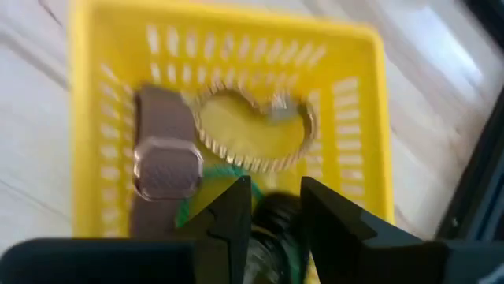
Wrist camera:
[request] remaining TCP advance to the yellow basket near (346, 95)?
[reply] 1.1 in.
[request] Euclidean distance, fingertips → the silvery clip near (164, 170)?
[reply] 1.8 in.
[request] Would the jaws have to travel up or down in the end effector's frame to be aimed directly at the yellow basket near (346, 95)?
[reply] Up.
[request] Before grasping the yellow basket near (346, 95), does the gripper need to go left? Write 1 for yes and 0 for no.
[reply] 0
